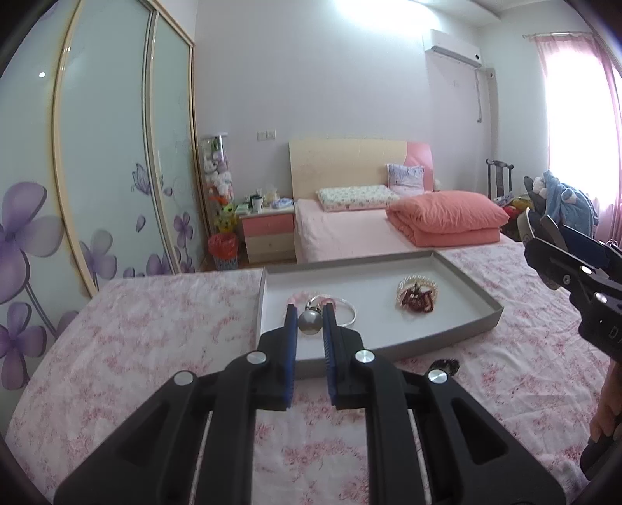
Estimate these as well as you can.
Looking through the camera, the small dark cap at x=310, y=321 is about 12.4 centimetres away.
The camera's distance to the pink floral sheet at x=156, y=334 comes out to 28.9 centimetres.
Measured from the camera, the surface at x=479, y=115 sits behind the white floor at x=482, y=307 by 178.9 centimetres.
